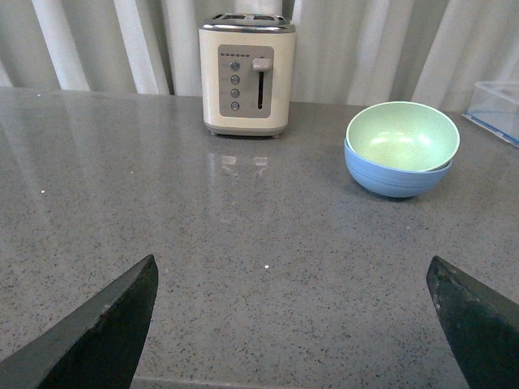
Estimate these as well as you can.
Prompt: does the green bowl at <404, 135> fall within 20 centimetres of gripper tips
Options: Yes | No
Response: No

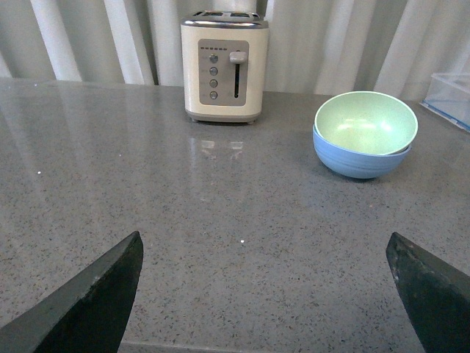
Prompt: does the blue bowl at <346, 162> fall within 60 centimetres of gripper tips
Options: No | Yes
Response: Yes

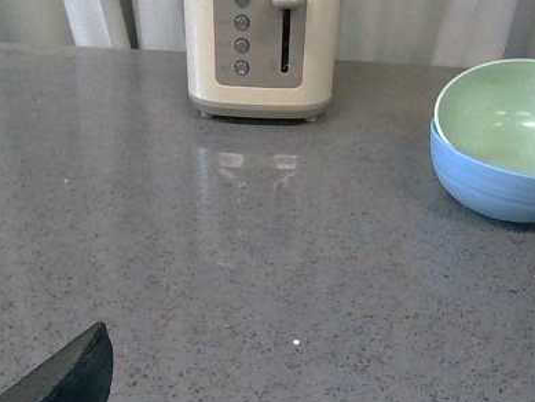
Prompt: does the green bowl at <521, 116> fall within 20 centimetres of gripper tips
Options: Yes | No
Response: No

